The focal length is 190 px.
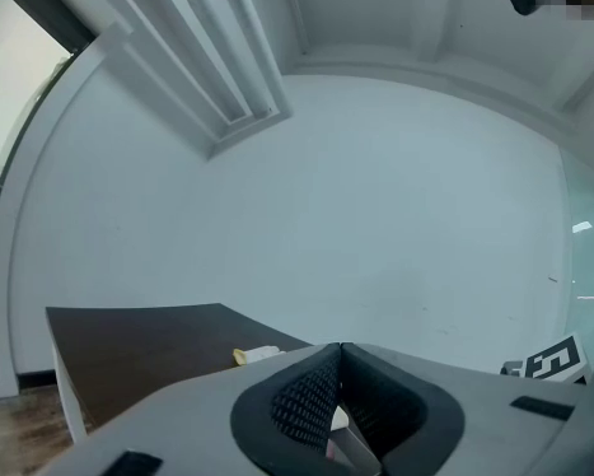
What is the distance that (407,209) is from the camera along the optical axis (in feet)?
2.890

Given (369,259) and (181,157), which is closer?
(369,259)

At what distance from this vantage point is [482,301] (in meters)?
0.642

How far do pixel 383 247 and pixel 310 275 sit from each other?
39.0cm

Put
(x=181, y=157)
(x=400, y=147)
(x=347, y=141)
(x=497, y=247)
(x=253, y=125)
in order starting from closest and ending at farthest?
(x=497, y=247)
(x=400, y=147)
(x=347, y=141)
(x=181, y=157)
(x=253, y=125)

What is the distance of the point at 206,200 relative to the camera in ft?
4.336

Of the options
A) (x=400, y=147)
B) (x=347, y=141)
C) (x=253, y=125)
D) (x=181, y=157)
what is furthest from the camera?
(x=253, y=125)

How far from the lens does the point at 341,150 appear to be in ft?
3.587

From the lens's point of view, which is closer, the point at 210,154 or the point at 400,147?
the point at 400,147

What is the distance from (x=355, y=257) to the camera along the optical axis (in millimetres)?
905

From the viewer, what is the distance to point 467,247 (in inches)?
28.80

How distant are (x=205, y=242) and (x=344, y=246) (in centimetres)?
87.4

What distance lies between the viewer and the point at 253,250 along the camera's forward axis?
43.25 inches

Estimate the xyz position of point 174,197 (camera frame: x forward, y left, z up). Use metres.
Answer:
(1.298, 0.866, 0.284)

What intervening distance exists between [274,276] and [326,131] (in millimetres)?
957

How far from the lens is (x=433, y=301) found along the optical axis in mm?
730

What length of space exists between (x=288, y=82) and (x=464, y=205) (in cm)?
167.7

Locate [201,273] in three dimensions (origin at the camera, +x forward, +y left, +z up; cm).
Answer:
(118.2, 60.3, -21.0)

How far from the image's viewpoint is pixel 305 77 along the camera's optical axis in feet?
4.636

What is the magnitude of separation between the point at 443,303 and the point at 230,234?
1.226 metres

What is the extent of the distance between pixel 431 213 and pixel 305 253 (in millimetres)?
698

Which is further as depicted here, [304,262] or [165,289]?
[165,289]

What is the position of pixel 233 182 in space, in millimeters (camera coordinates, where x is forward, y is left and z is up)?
(1283, 429, 367)
